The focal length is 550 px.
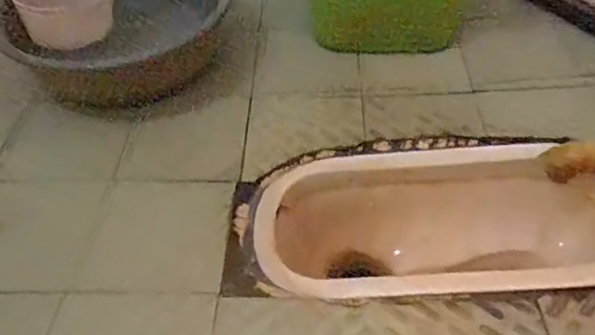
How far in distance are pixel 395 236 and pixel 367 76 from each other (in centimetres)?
29.8

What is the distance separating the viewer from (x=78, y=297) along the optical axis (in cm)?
70.7

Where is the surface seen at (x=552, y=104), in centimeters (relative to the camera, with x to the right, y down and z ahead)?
(46.4, -11.5, 98.9)

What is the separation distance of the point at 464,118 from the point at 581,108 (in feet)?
0.69

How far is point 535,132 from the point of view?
0.96 metres

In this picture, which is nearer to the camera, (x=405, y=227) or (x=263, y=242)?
(x=263, y=242)

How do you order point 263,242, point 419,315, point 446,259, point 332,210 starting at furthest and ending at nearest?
point 446,259
point 332,210
point 263,242
point 419,315

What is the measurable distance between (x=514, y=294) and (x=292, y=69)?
0.55 meters

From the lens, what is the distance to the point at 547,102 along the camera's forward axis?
993 millimetres

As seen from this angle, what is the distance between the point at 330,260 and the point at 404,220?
0.505 feet

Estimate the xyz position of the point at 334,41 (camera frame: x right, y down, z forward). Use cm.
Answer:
(6.8, -23.4, 101.6)

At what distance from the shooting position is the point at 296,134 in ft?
3.28

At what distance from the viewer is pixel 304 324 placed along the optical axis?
680 mm

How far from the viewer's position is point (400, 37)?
40.39 inches

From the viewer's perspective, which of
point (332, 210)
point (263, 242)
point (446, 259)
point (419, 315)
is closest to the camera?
point (419, 315)

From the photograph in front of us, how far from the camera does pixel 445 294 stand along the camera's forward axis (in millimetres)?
720

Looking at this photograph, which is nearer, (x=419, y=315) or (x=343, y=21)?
(x=419, y=315)

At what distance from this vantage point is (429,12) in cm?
101.6

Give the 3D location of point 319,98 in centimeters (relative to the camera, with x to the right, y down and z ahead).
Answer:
(4.1, -12.6, 100.5)

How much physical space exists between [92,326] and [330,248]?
0.42 m

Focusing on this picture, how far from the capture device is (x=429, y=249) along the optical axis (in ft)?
3.40

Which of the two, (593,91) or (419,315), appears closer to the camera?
(419,315)

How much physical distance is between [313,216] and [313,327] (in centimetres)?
27.5
